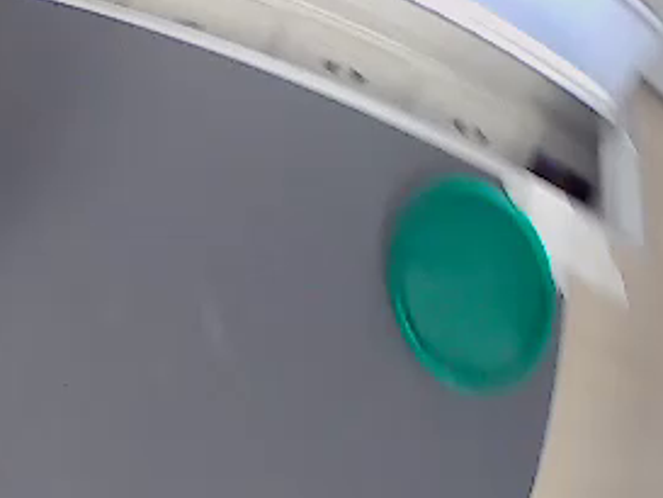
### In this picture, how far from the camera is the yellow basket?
I don't see any yellow basket in this image.

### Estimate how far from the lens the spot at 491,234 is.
The spot at 491,234 appears at a camera distance of 287 millimeters.

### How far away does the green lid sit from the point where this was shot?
From where the picture was taken, the green lid is about 278 millimeters away.

